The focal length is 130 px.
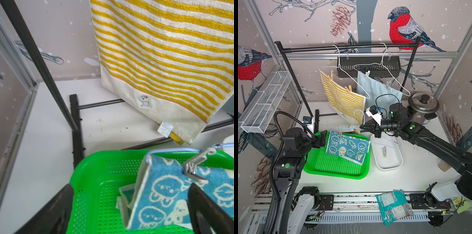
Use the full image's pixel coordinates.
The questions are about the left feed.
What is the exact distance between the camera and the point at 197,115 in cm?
30.5

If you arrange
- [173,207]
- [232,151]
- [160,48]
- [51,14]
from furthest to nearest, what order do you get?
1. [51,14]
2. [232,151]
3. [160,48]
4. [173,207]

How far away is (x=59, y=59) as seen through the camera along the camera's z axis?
56.5 centimetres

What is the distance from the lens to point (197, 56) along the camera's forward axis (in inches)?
8.74

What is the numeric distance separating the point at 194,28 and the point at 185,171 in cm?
20.4

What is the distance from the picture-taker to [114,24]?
0.29m

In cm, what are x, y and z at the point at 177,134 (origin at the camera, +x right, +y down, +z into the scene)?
(18.1, 4.8, 37.5)

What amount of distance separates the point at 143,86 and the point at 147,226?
275mm

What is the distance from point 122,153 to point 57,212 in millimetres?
220

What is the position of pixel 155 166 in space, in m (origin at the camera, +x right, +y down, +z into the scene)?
(0.048, 0.056, 0.158)

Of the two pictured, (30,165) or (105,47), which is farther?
(30,165)

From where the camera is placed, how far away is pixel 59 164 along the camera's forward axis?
0.39 metres

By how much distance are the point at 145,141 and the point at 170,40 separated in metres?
0.28

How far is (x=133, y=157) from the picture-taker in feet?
0.97

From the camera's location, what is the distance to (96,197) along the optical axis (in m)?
0.33

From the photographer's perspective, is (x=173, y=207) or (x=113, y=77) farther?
(x=113, y=77)

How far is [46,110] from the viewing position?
49.6 cm
